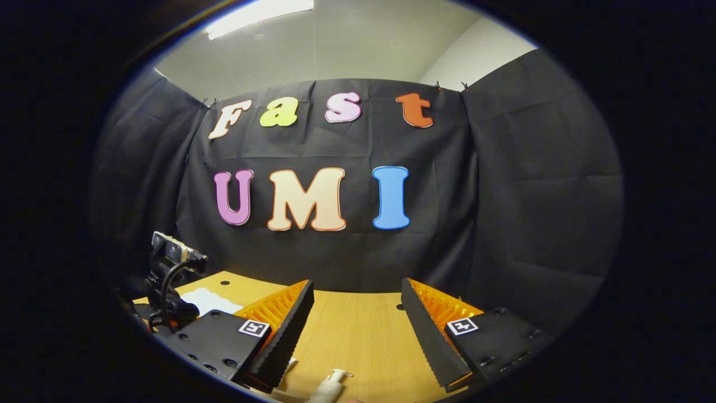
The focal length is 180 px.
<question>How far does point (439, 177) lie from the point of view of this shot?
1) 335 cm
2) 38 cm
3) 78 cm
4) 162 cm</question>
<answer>3) 78 cm</answer>
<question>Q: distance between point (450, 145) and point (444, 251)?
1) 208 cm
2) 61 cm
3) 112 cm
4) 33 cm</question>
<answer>2) 61 cm</answer>
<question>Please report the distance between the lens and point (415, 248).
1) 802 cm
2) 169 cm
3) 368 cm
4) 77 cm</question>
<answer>4) 77 cm</answer>
